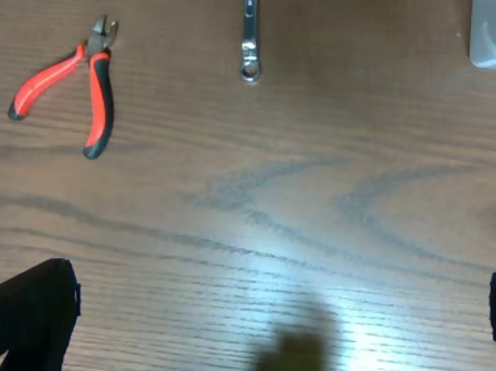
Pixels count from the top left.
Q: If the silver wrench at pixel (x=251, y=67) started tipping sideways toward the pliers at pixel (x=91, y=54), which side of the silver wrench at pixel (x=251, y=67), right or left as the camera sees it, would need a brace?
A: left
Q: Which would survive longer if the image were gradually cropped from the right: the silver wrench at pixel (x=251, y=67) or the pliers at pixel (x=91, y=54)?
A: the pliers
